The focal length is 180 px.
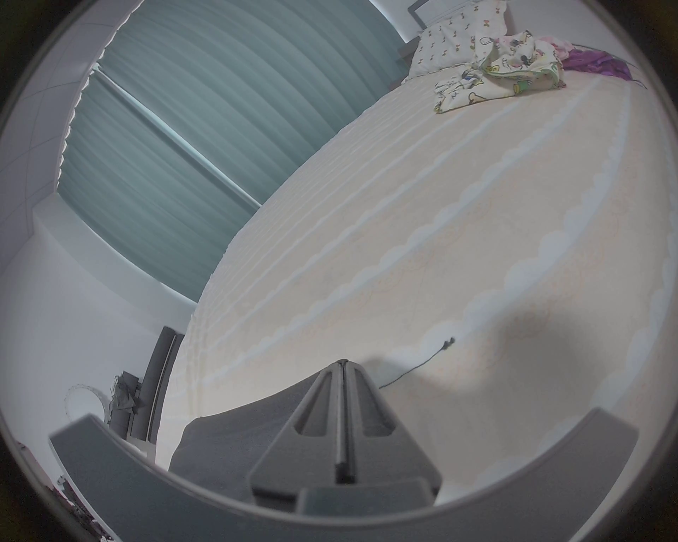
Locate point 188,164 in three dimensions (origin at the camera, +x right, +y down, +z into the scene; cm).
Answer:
(-119.0, -85.2, 105.8)

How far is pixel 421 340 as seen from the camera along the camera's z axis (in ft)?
0.31

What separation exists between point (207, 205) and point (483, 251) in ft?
5.92

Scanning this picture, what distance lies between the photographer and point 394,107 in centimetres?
47.3

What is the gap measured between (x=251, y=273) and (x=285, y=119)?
1298mm

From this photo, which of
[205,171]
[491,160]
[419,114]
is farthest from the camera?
[205,171]

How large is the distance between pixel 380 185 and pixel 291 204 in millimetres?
351

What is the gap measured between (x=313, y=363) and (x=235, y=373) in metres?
0.15

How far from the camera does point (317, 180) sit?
46.6cm

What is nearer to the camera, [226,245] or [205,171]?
[205,171]

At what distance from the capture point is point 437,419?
0.07m

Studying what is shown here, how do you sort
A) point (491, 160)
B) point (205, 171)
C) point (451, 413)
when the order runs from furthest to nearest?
1. point (205, 171)
2. point (491, 160)
3. point (451, 413)

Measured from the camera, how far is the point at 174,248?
1456 millimetres

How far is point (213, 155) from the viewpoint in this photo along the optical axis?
108.2 centimetres

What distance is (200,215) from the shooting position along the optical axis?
134.9cm

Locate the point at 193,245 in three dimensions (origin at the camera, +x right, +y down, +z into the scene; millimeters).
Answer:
(-1418, -264, 1497)

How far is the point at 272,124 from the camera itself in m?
1.05

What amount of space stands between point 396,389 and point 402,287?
6.6 cm

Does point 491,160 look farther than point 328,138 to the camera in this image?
No

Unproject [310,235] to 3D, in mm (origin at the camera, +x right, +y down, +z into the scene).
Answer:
(-42, -55, 274)

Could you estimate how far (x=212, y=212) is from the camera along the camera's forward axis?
1.36 meters

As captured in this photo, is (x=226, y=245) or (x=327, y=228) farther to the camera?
(x=226, y=245)

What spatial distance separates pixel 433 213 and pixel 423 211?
0.036 feet
